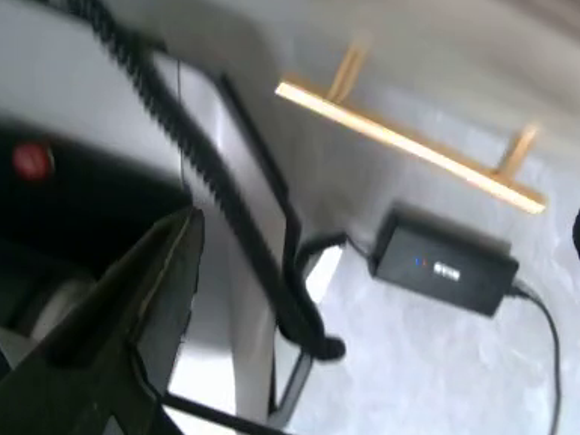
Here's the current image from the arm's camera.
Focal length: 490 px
Q1. What's the actual width across the black power adapter in cm?
A1. 11.8cm

Q2. Let me know the depth of the black power adapter. In cm, please.
A2. 77.4cm

